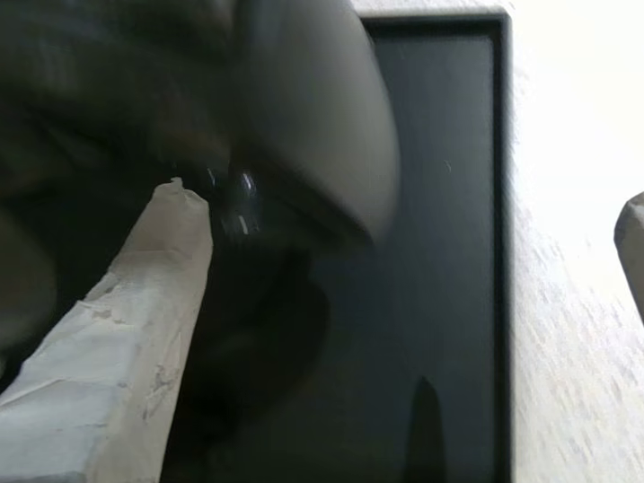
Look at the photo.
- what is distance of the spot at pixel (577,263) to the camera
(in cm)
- Close to 24.2 cm.
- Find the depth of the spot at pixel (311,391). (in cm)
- It's about 25.5 cm away.
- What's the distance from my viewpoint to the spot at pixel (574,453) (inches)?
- It's roughly 9.1 in from the lens.
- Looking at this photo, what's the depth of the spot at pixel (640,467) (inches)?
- Its depth is about 8.9 in.
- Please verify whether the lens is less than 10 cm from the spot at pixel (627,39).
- Nope.
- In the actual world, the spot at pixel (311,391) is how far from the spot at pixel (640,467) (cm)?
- About 14.2 cm, straight-line.
